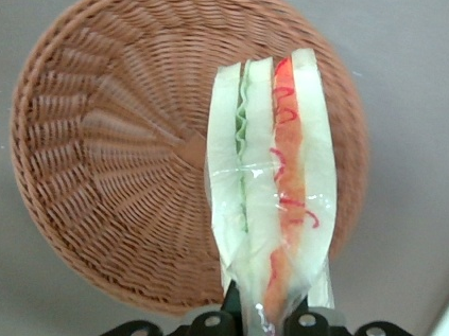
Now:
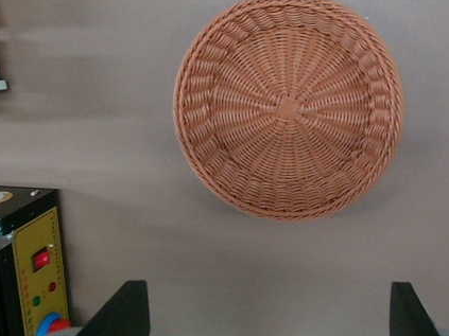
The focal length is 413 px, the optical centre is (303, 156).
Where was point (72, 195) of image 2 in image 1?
out of view
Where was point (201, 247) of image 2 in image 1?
[3, 281]
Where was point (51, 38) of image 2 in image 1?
out of view
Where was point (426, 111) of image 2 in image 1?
[381, 228]
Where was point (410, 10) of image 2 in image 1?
[416, 90]
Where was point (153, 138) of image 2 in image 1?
out of view
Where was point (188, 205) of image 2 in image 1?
[7, 218]
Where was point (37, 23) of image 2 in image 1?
out of view
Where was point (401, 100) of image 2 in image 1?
[355, 210]
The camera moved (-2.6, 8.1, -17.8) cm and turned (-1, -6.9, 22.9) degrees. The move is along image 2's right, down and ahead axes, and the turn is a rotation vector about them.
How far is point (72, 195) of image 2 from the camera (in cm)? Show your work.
In image 1: out of view, so can't triangulate
Depth by eye: about 61.6 cm
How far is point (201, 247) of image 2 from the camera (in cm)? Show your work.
In image 1: (3, 281)
Lens distortion: small
Without the rotation = (3, 281) rotated by (1, 6.9, -22.9) degrees = (137, 355)
Shift in y = 355 - 247 = 108 px
Pixels from centre = 355 - 156 = 199 px
Depth = (focal length * move down - pixels from centre * move ahead) / shift = (413 * 8.1 - 199 * (-17.8)) / 108 = (3345.3 - (-3542.2)) / 108 = 6887.5 / 108 = 63.8 cm
